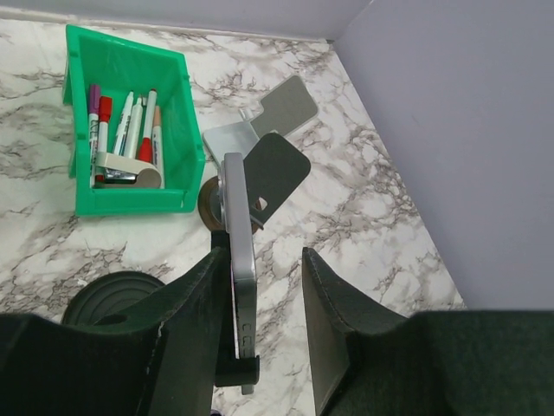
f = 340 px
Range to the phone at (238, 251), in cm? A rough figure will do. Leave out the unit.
11
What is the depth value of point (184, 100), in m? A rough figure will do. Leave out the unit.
0.38
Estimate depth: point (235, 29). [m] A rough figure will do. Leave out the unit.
0.59
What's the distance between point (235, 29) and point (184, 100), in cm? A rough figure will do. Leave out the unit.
29
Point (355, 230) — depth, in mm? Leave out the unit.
597
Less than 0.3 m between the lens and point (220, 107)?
no
